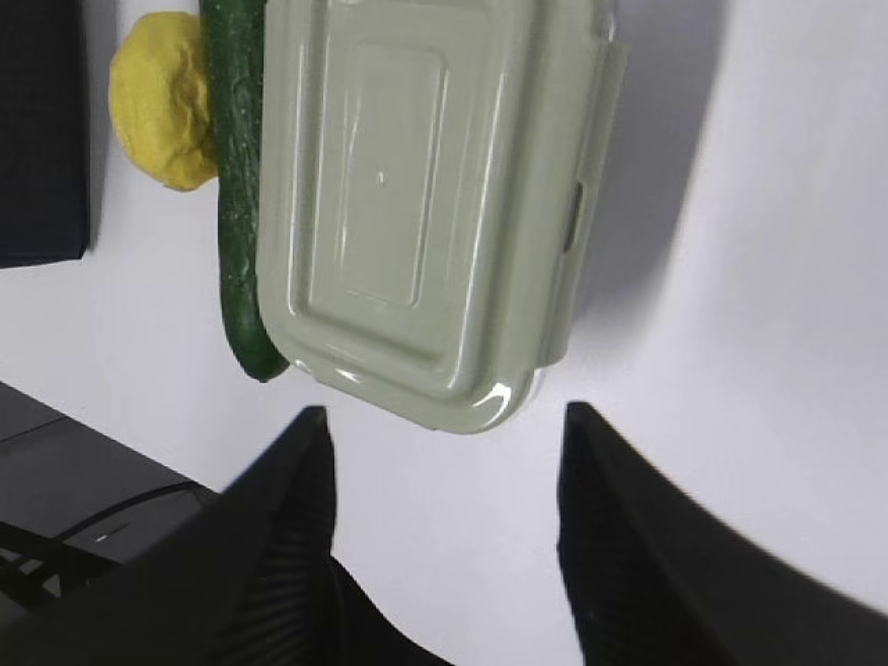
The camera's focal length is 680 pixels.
gripper approach distance the lunch box seen at (x=423, y=210):
0.08 metres
jaw alignment to the lunch box seen at (x=423, y=210):
left by 0.00 metres, up by 0.02 metres
